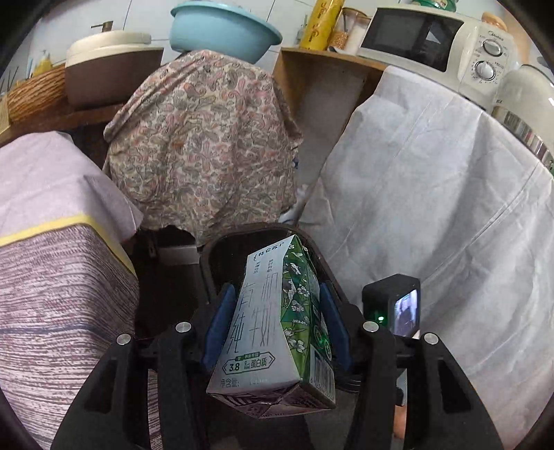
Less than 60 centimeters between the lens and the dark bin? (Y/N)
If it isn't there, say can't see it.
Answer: Y
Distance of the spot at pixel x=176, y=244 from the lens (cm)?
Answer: approximately 78.1 centimeters
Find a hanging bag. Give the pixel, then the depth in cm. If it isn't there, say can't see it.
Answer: can't see it
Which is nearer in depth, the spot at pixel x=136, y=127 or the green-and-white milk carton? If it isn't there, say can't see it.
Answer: the green-and-white milk carton
